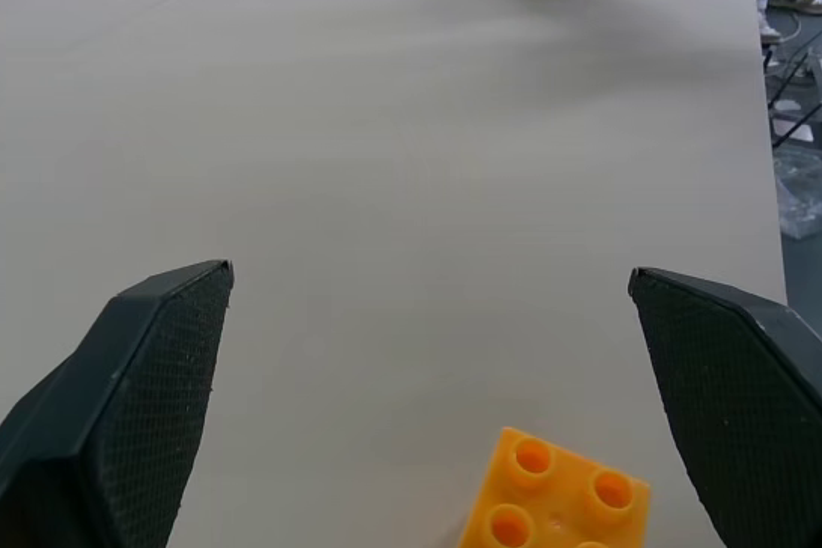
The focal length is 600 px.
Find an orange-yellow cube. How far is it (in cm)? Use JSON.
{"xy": [557, 539], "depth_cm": 12.4}
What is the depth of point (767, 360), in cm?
6.8
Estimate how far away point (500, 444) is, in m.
0.139
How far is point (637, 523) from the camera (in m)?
0.126
